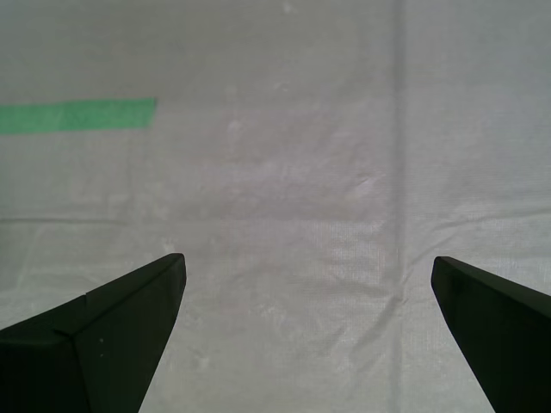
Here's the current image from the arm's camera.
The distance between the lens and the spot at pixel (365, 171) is 23 centimeters.
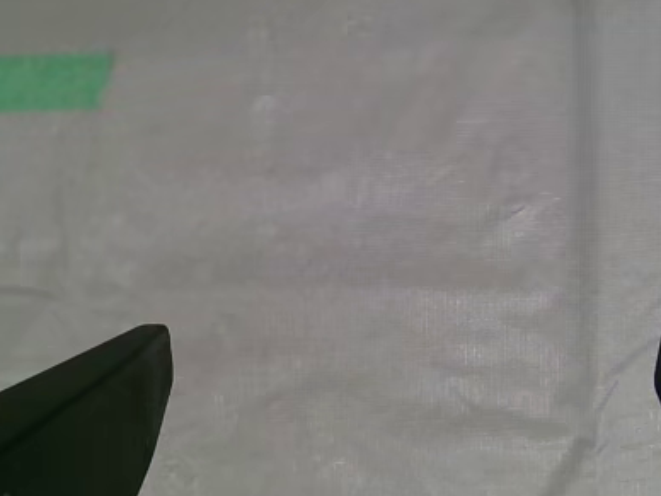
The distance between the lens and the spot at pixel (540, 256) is 23 centimeters.
